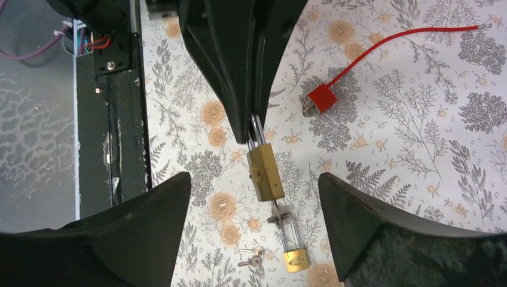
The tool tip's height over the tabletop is 233 mm.
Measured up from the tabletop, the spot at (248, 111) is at 237 mm.
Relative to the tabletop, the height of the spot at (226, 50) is 275 mm.
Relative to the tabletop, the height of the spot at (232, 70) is 265 mm.
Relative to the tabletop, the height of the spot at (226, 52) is 275 mm.
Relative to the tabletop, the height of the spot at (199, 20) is 262 mm.
